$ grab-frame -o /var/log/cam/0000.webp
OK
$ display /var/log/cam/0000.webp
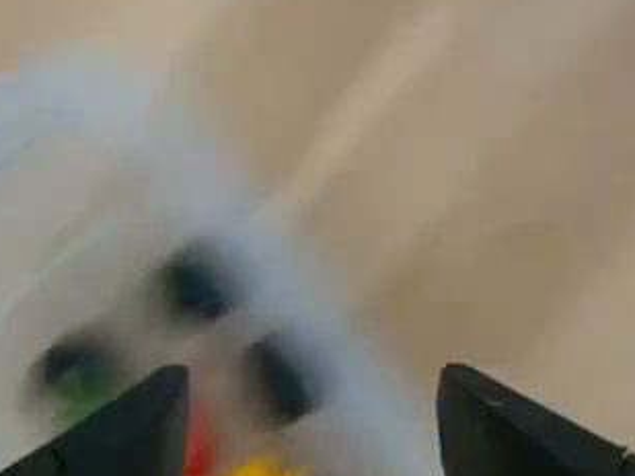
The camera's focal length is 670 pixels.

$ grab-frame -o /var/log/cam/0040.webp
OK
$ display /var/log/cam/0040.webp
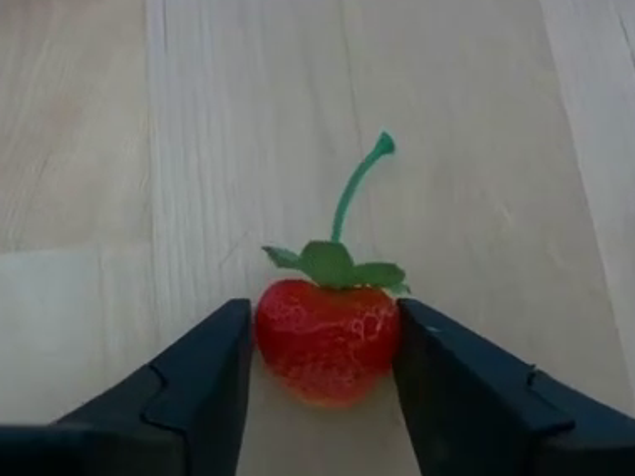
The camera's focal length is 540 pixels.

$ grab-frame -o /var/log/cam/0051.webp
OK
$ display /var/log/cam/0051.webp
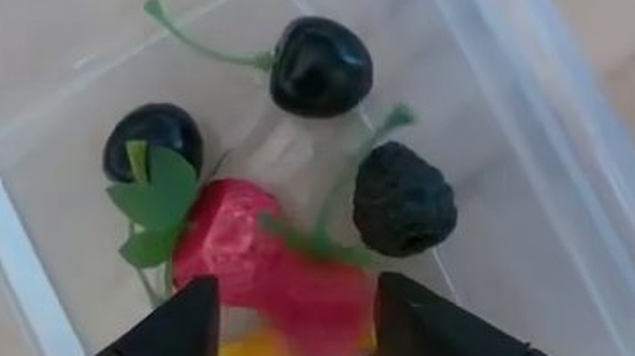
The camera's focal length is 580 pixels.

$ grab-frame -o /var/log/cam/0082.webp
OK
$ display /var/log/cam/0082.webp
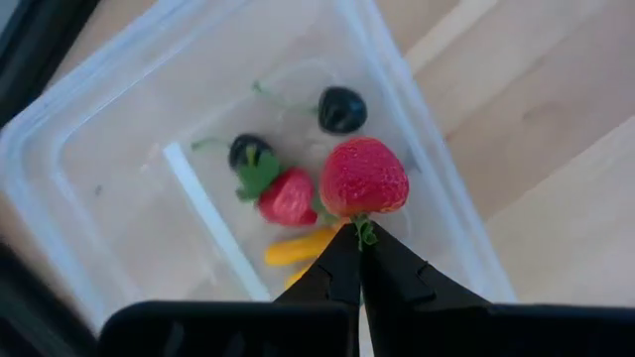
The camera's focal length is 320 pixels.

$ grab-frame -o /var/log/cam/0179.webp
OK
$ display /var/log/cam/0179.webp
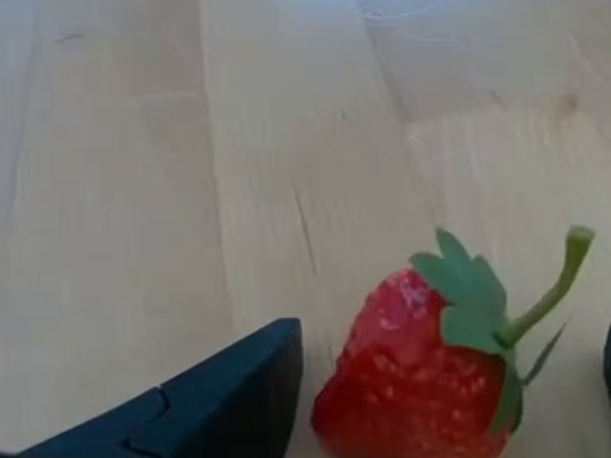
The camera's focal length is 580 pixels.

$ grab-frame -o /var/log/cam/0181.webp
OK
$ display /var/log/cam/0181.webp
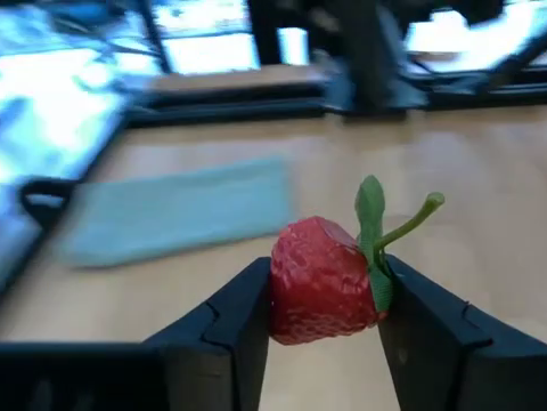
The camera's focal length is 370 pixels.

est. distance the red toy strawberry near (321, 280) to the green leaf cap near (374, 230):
0.7in
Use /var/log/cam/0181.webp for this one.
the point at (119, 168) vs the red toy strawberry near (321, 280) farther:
the point at (119, 168)
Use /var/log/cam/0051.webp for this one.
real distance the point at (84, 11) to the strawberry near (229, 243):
3.4in
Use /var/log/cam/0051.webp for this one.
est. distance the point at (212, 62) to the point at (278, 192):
1.6in
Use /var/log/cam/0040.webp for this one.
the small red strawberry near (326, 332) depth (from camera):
3.7in
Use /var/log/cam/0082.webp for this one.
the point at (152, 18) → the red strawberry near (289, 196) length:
5.2in
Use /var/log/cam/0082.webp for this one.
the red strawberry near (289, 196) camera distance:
6.2in
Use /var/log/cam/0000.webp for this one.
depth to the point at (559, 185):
8.2in
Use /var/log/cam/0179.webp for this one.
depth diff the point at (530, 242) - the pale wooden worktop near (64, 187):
-1.1in
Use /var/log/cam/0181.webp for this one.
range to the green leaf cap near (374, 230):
3.6in
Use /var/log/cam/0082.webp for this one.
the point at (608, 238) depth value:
6.5in
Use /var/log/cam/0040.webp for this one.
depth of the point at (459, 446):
3.1in
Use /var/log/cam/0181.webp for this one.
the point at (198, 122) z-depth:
21.5in
